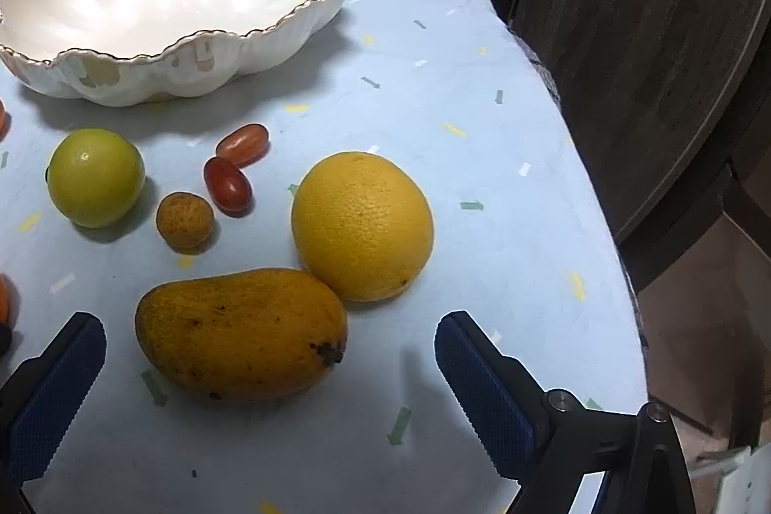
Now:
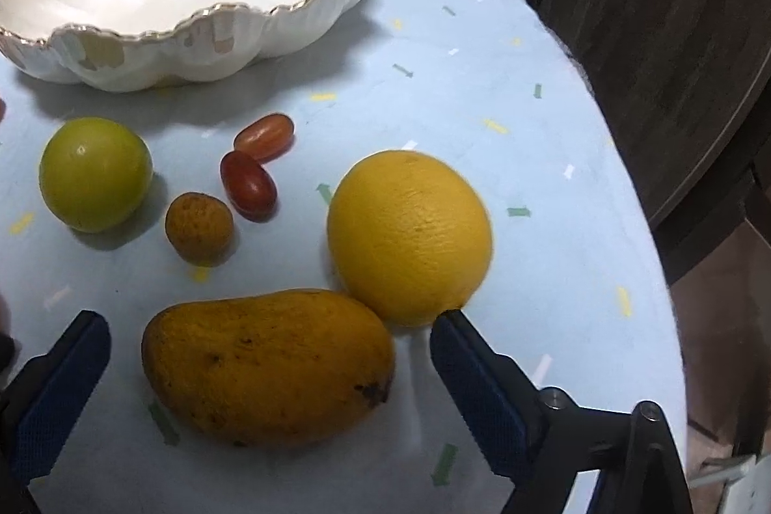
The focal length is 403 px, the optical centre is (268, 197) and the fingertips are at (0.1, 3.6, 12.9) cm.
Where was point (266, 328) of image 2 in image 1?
[237, 297]
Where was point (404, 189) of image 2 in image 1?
[349, 182]
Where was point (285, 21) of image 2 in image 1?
[259, 43]
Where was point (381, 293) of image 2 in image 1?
[334, 270]
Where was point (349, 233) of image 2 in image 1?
[307, 221]
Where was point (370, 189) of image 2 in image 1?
[323, 184]
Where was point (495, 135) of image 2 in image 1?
[454, 137]
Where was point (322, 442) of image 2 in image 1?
[287, 398]
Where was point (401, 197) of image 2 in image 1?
[347, 189]
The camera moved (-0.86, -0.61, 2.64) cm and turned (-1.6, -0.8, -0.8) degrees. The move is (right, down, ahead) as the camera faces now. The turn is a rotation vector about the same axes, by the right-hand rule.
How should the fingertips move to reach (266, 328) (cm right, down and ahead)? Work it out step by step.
In image 1: (237, 297)
Lens distortion: small
With the camera's turn undone = (237, 297) rotated by (1.6, 0.8, 0.8) degrees = (242, 285)
Shift in y = 285 - 328 = -43 px
Pixels from centre = 285 - 197 = 88 px
Depth = (focal length * move down - pixels from centre * move ahead) / shift = (403 * (-0.61) - 88 * 2.64) / (-43) = (-245.83 - 232.32) / (-43) = -478.15 / (-43) = 11.1 cm
Right of the camera = (x - centre x) * depth / focal length = (266 - 268) * 11.1 / 403 = -0.1 cm
Down from the camera = (y - centre y) * depth / focal length = (328 - 197) * 11.1 / 403 = 3.6 cm
From the fingertips = (right, down, depth) - fingertips = (-0.1, 3.6, 11.1) - (0.1, 3.6, 12.9) = (-0.2, 0.0, -1.8) cm
Would the fingertips close on that exact spot? yes
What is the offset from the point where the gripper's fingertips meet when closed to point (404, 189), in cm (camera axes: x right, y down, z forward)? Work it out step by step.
In image 1: (349, 182)
Lens distortion: too large to triangulate
Depth ≈ 11.1 cm
Right of the camera ≈ 3.9 cm
Down from the camera ≈ -0.3 cm
From the fingertips = (right, down, depth) - fingertips = (3.9, -0.3, 11.1) - (0.1, 3.6, 12.9) = (3.8, -3.9, -1.8) cm
Would the fingertips close on that exact spot? no
